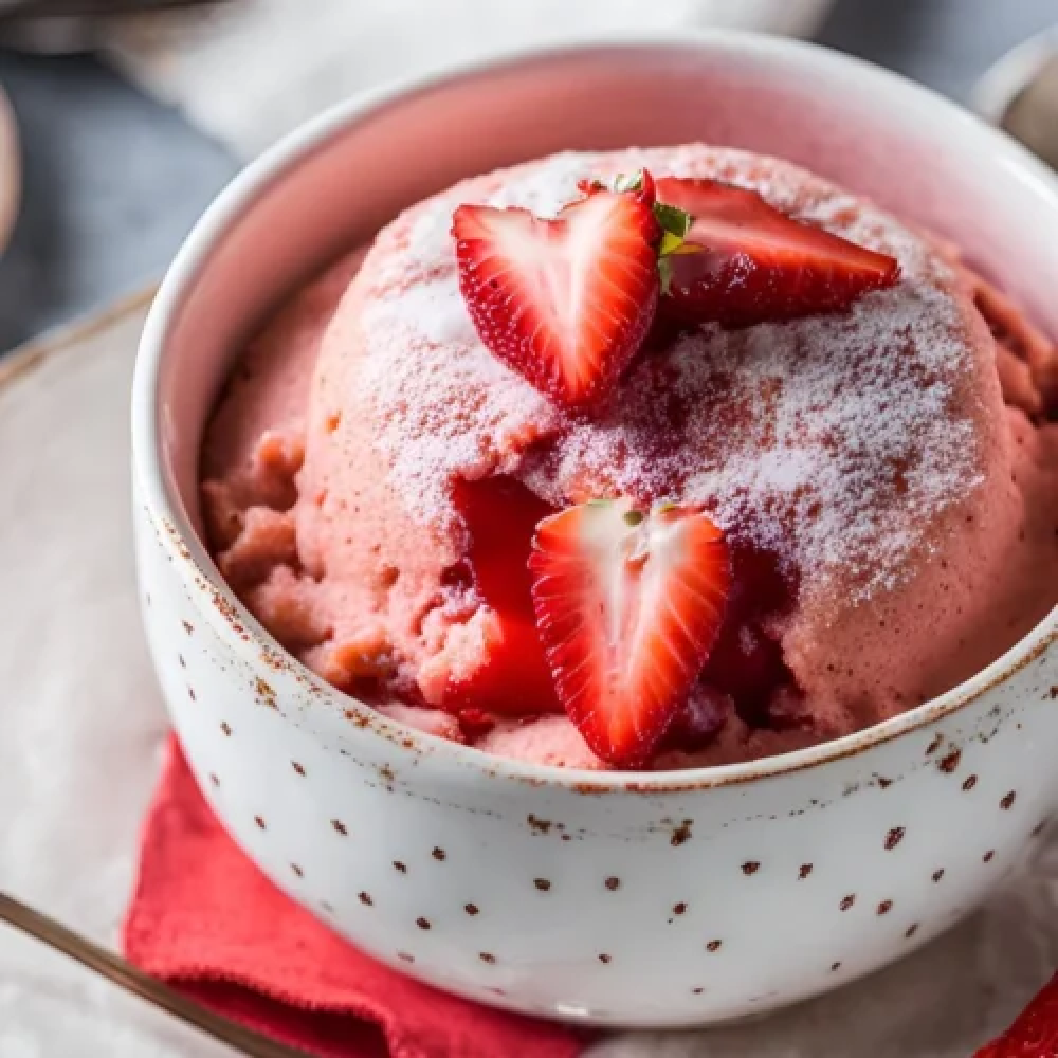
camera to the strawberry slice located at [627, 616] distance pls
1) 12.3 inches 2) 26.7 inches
1
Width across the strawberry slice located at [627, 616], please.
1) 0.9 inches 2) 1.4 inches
1
